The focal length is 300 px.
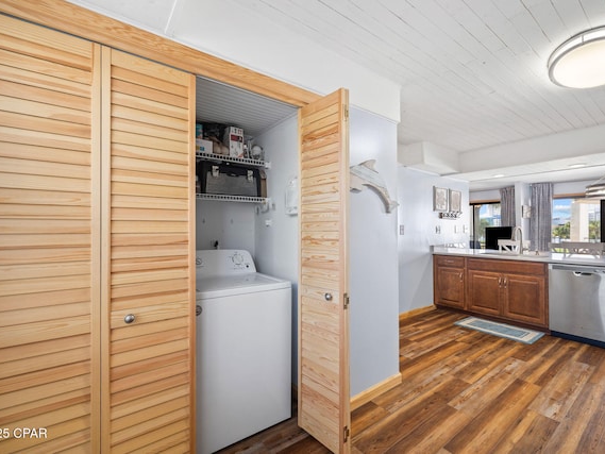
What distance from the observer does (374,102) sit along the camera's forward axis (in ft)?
7.72

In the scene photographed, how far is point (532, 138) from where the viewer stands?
389 centimetres

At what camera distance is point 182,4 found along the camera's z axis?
1.22 meters

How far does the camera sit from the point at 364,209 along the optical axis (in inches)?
88.5

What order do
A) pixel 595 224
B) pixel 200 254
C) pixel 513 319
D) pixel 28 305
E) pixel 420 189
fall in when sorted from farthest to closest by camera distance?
pixel 595 224 → pixel 420 189 → pixel 513 319 → pixel 200 254 → pixel 28 305

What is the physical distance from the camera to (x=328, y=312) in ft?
5.52

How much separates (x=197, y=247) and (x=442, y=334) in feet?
9.80

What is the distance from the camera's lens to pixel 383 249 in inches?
94.2

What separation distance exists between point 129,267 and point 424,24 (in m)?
2.13

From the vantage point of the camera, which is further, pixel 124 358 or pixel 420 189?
pixel 420 189

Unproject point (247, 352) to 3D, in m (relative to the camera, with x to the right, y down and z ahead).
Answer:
(-0.34, 0.77, 1.83)

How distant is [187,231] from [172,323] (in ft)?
1.46

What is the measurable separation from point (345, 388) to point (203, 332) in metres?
0.83

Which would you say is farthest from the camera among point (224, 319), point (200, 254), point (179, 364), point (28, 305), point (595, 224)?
point (595, 224)

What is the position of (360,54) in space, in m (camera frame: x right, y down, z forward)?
(0.42, -1.24, 2.13)

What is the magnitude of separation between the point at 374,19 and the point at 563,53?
1.31m

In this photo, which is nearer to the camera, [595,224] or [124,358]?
[124,358]

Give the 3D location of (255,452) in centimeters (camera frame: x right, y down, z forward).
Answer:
(-27, 130, 173)

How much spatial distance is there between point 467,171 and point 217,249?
4.04 metres

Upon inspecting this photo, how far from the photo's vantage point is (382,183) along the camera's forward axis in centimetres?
233

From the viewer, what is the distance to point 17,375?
1125 millimetres

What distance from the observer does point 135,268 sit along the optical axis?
1343 mm

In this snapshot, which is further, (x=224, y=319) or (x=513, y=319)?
(x=513, y=319)
